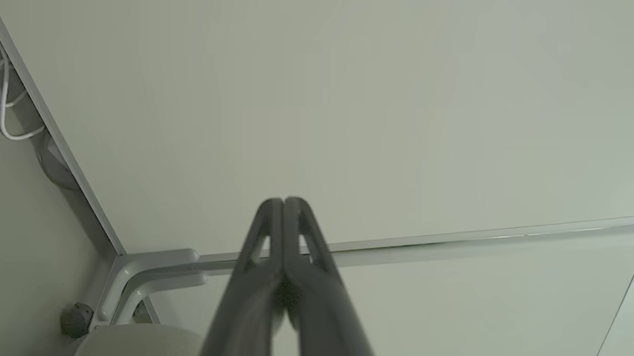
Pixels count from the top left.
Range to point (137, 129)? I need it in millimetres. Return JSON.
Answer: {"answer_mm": 709}
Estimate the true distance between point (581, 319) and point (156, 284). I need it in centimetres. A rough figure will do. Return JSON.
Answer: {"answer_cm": 104}
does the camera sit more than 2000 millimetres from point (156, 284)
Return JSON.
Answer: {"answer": false}
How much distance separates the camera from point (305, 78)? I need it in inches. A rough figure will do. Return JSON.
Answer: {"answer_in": 26}
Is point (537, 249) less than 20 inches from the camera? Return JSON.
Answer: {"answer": false}
